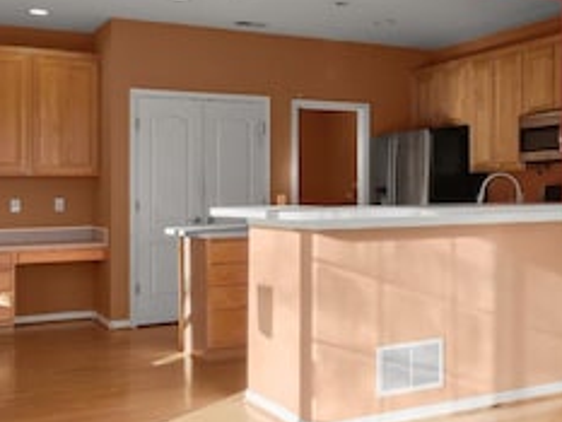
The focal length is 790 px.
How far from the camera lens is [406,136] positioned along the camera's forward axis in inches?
294

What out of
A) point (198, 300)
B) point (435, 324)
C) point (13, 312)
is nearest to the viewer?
point (435, 324)

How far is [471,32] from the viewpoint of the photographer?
717 centimetres

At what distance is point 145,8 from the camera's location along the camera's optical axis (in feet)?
21.4

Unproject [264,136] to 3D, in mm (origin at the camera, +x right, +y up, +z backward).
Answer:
(-143, 708, -7452)

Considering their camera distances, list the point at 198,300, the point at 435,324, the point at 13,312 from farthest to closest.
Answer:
the point at 13,312, the point at 198,300, the point at 435,324

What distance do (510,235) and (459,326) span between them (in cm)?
59

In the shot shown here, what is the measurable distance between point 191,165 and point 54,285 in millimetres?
1670

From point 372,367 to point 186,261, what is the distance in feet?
7.45

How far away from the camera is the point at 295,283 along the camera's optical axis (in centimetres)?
391

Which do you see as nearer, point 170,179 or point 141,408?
point 141,408

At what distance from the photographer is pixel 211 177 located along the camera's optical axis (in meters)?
7.32

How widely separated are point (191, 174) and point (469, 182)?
2.57 metres

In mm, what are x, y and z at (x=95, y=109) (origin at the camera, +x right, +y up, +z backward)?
(-1660, 923, -7288)

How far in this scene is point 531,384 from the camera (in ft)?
14.4

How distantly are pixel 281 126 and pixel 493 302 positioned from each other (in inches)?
146

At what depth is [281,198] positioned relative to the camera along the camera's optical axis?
7.26 m

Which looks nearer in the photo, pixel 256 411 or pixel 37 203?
pixel 256 411

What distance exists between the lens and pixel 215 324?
18.5 feet

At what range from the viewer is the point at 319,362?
3.84 metres

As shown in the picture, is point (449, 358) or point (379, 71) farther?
point (379, 71)

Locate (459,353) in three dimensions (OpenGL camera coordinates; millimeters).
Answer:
(957, -755, -4171)

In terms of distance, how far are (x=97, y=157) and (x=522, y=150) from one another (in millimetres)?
3765
